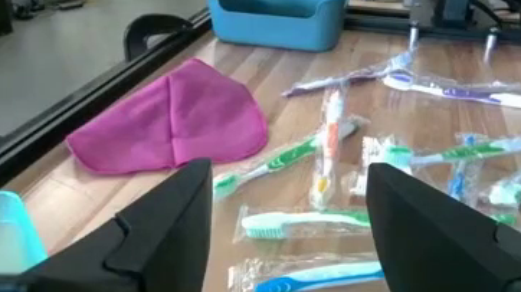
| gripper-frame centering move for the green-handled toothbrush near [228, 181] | 2.8 centimetres to the left / 13.0 centimetres down. |
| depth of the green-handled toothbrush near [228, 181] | 38.3 centimetres. |
